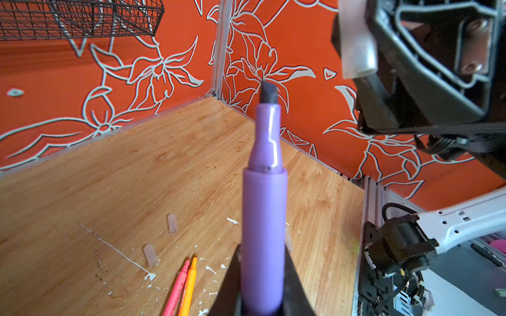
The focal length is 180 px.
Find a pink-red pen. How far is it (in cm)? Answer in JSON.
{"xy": [178, 287], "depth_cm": 30.2}
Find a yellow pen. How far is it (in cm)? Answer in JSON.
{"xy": [192, 272], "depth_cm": 32.1}
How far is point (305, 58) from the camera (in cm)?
60.6
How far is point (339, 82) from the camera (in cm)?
58.8
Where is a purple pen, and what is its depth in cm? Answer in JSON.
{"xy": [266, 271], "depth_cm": 5.5}
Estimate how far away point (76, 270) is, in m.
0.292
